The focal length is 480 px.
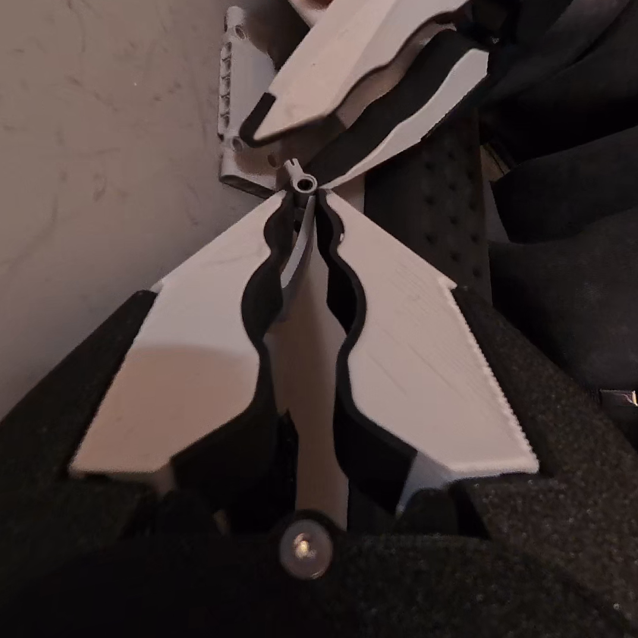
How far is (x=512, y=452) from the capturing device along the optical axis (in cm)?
7.0

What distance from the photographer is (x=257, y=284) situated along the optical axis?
0.319ft

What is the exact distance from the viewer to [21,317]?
0.109 metres

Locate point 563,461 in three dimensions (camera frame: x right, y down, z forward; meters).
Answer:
(0.033, 0.018, 0.069)

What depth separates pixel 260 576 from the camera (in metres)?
0.055

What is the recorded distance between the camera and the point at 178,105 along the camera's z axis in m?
0.148

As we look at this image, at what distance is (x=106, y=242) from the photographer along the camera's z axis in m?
0.126

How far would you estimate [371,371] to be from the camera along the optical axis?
80 mm

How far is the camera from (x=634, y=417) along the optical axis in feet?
0.919

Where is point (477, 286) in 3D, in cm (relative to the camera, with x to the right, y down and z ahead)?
(8.4, -2.1, 25.7)

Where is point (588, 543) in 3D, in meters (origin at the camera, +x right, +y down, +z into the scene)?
(0.031, 0.025, 0.062)

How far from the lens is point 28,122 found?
11.3 centimetres
